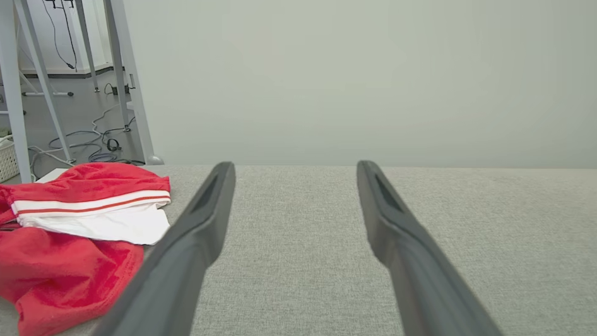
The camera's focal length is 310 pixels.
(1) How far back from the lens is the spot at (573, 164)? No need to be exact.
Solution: ~70 cm
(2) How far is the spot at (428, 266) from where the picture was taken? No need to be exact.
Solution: ~7 cm
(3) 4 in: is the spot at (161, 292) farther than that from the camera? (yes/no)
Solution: No
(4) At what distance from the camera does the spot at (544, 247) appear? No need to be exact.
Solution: ~33 cm
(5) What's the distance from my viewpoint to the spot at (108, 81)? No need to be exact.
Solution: ~234 cm
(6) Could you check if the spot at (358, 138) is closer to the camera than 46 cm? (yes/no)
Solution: No
